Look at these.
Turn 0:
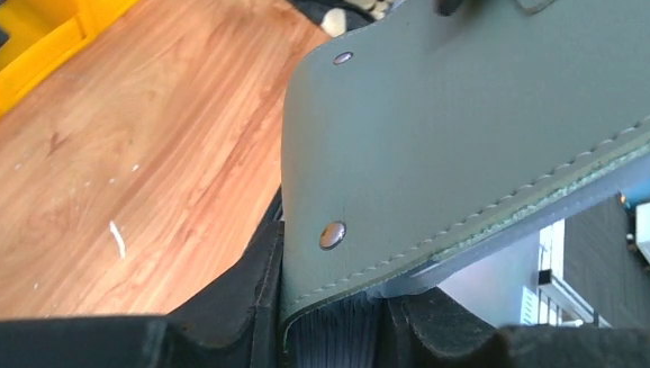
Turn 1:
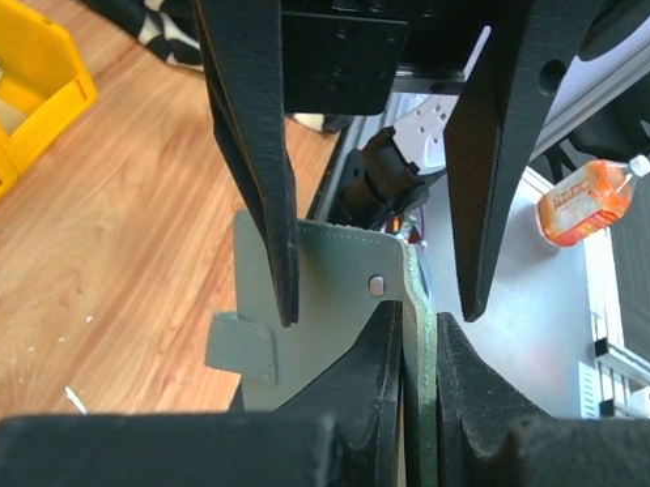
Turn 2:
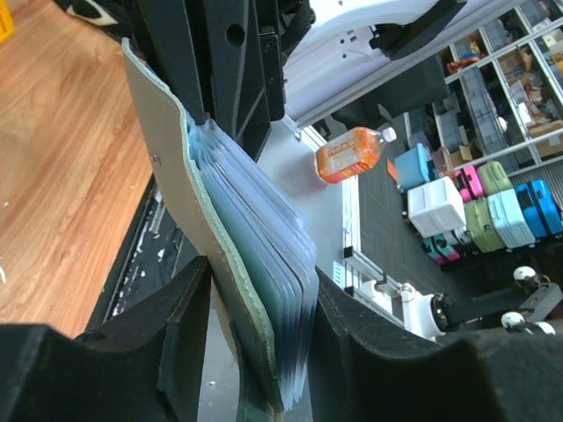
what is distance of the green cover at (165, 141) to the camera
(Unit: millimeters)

132 mm

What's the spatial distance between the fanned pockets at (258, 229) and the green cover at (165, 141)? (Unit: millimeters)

49 mm

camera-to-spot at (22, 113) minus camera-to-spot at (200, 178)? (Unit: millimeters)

322 mm

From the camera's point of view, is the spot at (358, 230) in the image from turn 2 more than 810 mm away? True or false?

True

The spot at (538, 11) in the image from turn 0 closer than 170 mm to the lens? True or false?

True

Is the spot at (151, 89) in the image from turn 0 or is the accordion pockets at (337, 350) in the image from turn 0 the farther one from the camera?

The spot at (151, 89) in the image from turn 0

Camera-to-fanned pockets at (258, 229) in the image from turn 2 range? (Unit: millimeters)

114 mm

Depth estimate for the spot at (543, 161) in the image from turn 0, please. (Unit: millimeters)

88 mm

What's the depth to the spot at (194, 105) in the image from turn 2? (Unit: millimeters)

150 mm

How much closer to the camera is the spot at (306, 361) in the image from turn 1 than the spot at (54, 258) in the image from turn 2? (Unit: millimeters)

229 mm

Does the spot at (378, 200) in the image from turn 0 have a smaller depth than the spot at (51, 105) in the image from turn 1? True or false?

True

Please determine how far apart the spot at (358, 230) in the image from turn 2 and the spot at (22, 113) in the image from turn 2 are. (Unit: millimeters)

833 mm

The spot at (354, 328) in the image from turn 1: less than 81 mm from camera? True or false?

False

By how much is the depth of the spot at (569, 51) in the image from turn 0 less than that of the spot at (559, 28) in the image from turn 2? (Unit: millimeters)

4545 mm

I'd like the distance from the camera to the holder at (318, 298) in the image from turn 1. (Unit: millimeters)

181 mm

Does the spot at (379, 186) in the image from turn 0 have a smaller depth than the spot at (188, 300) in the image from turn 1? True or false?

True

